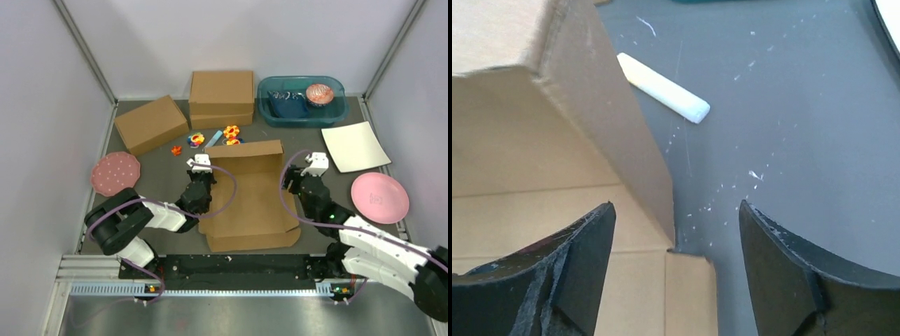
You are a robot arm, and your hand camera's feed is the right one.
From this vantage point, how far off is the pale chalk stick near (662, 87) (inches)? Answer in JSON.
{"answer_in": 11.9}
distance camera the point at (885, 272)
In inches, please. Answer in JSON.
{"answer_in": 8.6}
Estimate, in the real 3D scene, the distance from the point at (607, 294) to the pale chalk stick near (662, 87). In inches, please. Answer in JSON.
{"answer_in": 7.5}
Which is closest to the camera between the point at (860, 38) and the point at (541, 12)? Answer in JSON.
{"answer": "point at (541, 12)"}
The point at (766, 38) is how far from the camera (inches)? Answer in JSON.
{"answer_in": 12.7}
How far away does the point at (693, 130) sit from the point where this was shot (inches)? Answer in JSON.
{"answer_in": 11.6}
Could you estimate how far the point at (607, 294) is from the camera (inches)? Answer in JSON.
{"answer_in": 9.7}
